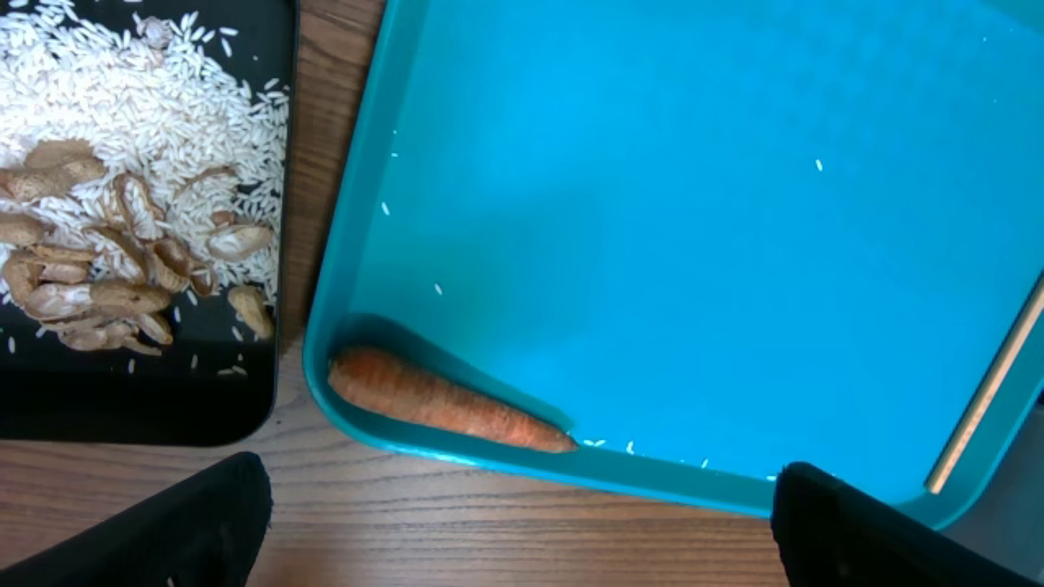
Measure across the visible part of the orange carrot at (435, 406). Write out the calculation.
Physical size ≈ 10.6 cm
Edges: (331, 361), (533, 449)
Apparent size = √((533 − 331)² + (449 − 361)²) = 220 px
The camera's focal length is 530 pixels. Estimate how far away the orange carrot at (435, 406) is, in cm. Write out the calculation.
Distance from the camera = focal length × physical size ÷ apparent size = 530 × 10.6 ÷ 220 = 25.5 cm
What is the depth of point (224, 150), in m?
0.209
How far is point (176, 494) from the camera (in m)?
0.074
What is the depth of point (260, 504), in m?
0.093
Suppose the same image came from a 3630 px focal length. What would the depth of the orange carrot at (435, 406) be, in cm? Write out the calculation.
Distance from the camera = focal length × physical size ÷ apparent size = 3630 × 10.6 ÷ 220 = 174.9 cm
